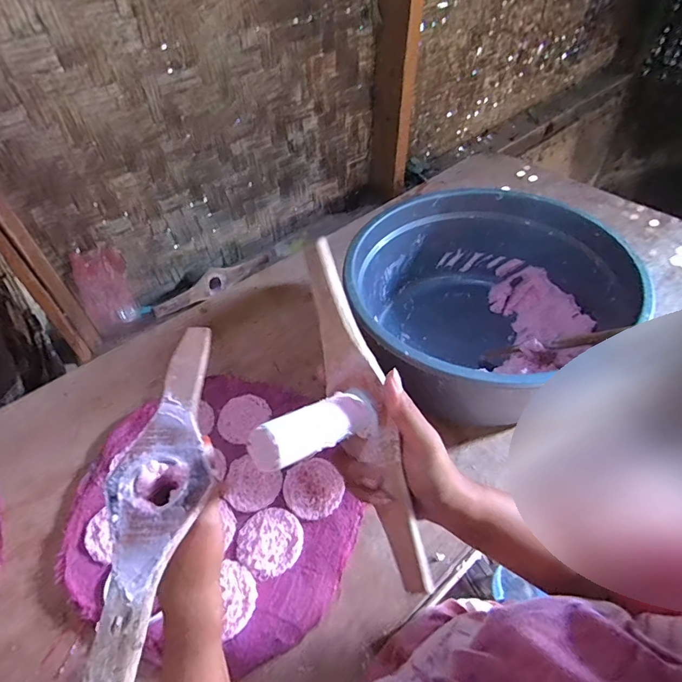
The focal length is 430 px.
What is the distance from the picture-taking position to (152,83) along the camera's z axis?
29.51 inches

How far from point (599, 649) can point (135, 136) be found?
92.3 centimetres

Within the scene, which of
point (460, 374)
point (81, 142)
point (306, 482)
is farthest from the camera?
point (81, 142)

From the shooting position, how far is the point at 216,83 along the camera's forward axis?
819mm

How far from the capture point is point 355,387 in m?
0.349

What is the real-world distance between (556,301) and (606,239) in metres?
0.122

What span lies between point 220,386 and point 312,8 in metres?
0.751

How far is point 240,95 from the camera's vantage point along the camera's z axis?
2.827 ft

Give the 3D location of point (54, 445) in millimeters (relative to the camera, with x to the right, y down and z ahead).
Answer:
(-445, 163, 673)

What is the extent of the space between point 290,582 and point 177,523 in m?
0.293

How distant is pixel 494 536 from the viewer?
358 millimetres

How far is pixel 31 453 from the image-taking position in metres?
0.659

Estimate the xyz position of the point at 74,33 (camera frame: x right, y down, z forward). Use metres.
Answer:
(-0.396, -0.457, 0.644)

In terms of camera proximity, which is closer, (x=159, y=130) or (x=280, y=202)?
(x=159, y=130)

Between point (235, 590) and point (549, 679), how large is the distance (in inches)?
14.34

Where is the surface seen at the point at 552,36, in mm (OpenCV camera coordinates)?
(658, -946, 1345)

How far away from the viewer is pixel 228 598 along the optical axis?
497mm

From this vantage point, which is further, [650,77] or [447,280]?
[650,77]

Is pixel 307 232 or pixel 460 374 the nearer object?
pixel 460 374

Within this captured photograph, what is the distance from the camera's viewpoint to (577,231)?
691mm

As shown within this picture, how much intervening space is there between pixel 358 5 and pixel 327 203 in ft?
1.422

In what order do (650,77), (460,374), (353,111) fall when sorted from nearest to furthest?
1. (460,374)
2. (353,111)
3. (650,77)

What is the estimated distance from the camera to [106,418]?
0.714 meters
